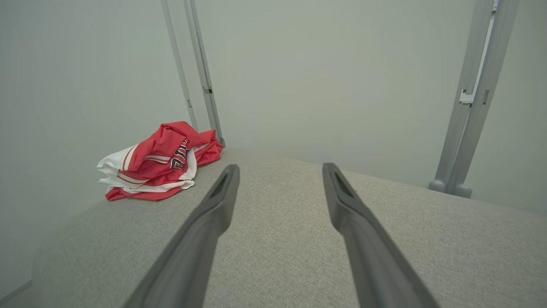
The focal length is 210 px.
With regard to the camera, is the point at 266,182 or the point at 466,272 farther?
the point at 266,182

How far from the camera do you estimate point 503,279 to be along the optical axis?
21.1 cm

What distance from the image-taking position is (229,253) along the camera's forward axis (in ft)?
0.930

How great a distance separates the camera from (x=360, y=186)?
1.328ft

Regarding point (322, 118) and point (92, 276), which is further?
point (322, 118)

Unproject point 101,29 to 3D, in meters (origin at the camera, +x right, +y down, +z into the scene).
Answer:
(-0.573, -0.412, 0.671)

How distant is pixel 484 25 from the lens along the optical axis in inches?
17.33

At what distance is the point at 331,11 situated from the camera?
0.614 meters

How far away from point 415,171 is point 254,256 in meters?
0.590

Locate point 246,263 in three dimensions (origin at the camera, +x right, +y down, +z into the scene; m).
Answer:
(-0.034, 0.140, 0.267)

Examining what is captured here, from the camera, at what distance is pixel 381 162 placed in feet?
2.268

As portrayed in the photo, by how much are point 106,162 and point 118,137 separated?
1.386ft

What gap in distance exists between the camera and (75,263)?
31.2cm

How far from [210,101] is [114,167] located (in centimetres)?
72.3

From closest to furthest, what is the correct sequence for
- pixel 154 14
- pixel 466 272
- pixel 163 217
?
pixel 466 272 < pixel 163 217 < pixel 154 14

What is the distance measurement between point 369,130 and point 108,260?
707 millimetres

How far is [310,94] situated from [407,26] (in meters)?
0.330

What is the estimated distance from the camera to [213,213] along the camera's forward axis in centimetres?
8.1

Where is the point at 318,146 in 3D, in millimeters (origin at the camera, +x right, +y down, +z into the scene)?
(174, -25, 812)

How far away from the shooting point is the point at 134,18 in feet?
2.455

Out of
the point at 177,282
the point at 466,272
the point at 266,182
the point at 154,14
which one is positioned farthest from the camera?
the point at 154,14

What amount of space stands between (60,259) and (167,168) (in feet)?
0.734

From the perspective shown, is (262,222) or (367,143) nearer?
(262,222)
